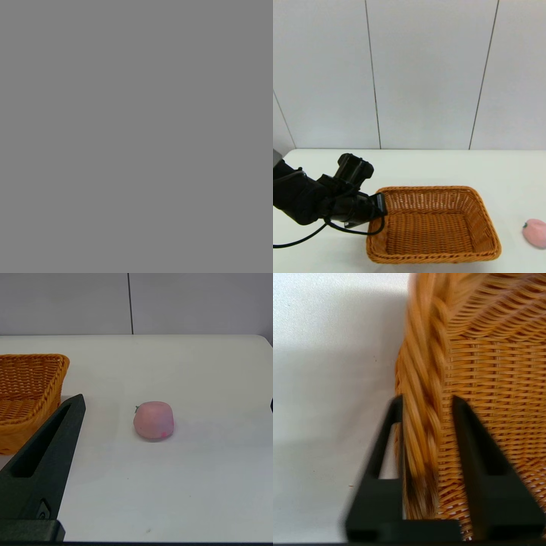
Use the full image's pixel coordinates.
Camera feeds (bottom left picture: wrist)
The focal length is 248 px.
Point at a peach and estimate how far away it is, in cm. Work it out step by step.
Location: (153, 420)
Edge pixels: (133, 421), (174, 421)
Size in pixels = 174 − 133 = 41 px
Actual size ≈ 6.5 cm
Distance = focal length × actual size / size in pixels = 248 × 6.5 / 41 = 39.3 cm
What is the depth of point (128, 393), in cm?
49.0
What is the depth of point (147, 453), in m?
0.376
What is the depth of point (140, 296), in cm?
61.4
